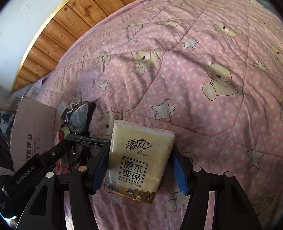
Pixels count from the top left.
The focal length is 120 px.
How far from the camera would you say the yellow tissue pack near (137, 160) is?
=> 91 millimetres
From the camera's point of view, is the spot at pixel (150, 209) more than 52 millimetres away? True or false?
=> True
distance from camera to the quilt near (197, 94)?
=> 124 millimetres
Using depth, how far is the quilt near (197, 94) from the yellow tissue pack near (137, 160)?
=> 97 millimetres
